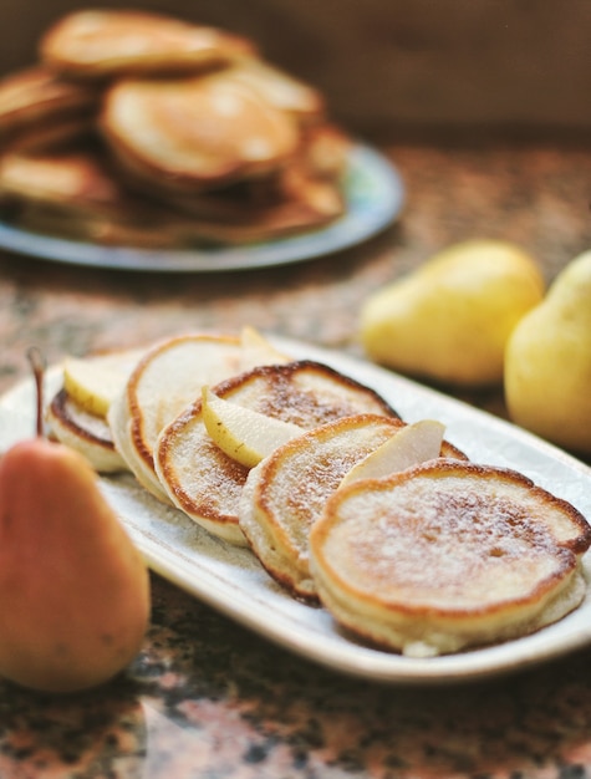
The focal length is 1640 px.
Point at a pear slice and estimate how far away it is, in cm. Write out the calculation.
Pixel: (400, 452)
Endpoints: (340, 484), (444, 427)
Span in the image = √((444 - 340)² + (484 - 427)²) = 119 px
True span ≈ 3.9 cm
Depth = focal length × true span / span in the image = 1640 × 3.9 / 119 = 53.7 cm
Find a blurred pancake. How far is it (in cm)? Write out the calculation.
Pixel: (134, 45)
Endpoints: (40, 42), (254, 47)
Span in the image = √((254 - 40)² + (47 - 42)²) = 214 px
True span ≈ 11.5 cm
Depth = focal length × true span / span in the image = 1640 × 11.5 / 214 = 88.1 cm
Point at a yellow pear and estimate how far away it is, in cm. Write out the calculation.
Pixel: (453, 314)
Endpoints: (370, 356), (538, 268)
Span in the image = √((538 - 370)² + (356 - 268)²) = 190 px
True span ≈ 8.0 cm
Depth = focal length × true span / span in the image = 1640 × 8.0 / 190 = 69.1 cm
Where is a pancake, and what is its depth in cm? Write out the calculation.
Pixel: (261, 395)
Endpoints: (167, 492), (341, 375)
Span in the image = √((341 - 167)² + (492 - 375)²) = 210 px
True span ≈ 7.2 cm
Depth = focal length × true span / span in the image = 1640 × 7.2 / 210 = 56.2 cm
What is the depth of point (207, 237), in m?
0.827
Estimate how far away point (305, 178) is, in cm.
90.5
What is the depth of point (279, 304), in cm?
79.6
